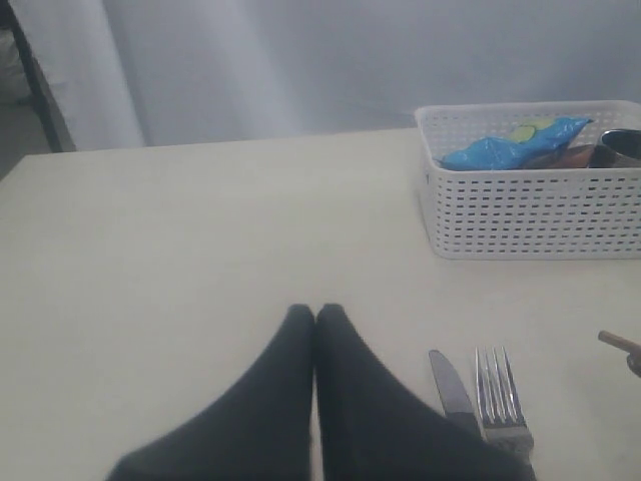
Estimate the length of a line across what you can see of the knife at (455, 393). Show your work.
Real span ≈ 1.7 cm
Edge pixels: (441, 398), (465, 391)
Span in the image = √((465 − 441)² + (398 − 391)²) = 25 px
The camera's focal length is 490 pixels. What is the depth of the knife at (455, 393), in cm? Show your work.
Depth = focal length × real span ÷ span in the image = 490 × 1.7 ÷ 25 = 33.3 cm
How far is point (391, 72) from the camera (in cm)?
73.5
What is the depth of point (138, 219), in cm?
52.3
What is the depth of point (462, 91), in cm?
75.0
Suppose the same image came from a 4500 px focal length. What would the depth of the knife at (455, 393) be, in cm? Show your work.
Depth = focal length × real span ÷ span in the image = 4500 × 1.7 ÷ 25 = 306.0 cm
